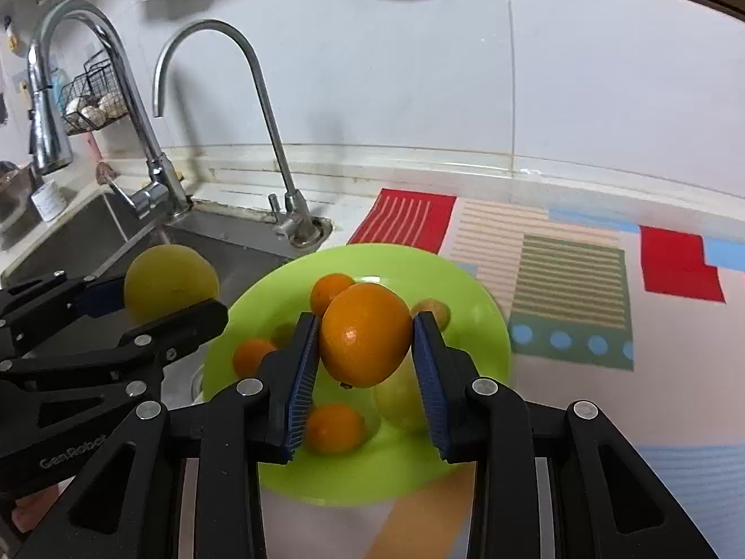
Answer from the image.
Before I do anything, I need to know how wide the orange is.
3 centimeters
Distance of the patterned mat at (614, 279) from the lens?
25 centimeters
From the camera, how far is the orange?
11 centimeters
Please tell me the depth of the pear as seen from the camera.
14 centimeters
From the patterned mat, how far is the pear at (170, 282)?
34 centimeters
